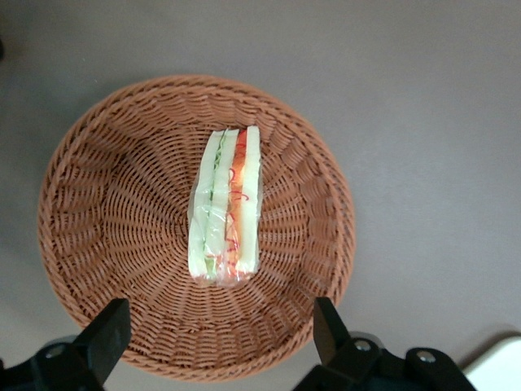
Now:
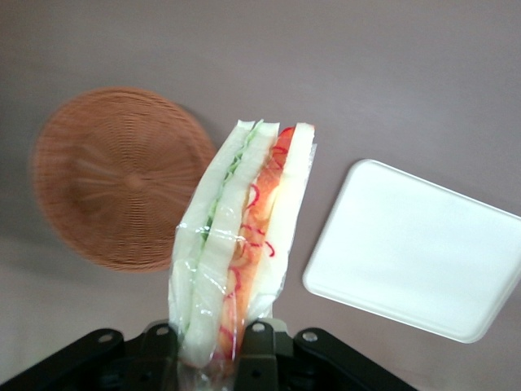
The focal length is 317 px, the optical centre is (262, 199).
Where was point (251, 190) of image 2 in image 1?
moved
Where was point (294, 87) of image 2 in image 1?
[486, 197]
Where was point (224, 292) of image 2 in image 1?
moved
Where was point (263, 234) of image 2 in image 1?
moved
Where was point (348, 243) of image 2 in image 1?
out of view
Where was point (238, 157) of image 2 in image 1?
moved
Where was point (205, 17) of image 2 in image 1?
[418, 46]
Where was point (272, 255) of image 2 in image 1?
moved
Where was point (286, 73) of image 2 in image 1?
[486, 174]
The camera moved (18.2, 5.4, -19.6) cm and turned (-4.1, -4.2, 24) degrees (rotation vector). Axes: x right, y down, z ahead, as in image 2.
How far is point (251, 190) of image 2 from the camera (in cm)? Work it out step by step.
Same point in image 1: it moved, so can't triangulate
Depth by eye ≈ 13.1 cm
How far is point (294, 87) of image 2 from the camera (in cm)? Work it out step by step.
Same point in image 1: (486, 197)
Lens distortion: small
Corrected for the turn = (486, 197) rotated by (4.1, 4.2, -24) degrees = (499, 72)
Disparity in x = 499 − 294 = 205 px
Pixels from centre = 499 − 262 = 237 px
Depth = (focal length × move right − pixels from centre × move ahead) / disparity = (317 × 18.2 − 237 × (-19.6)) / 205 = (5769.4 − (-4645.2)) / 205 = 10414.6 / 205 = 50.8 cm
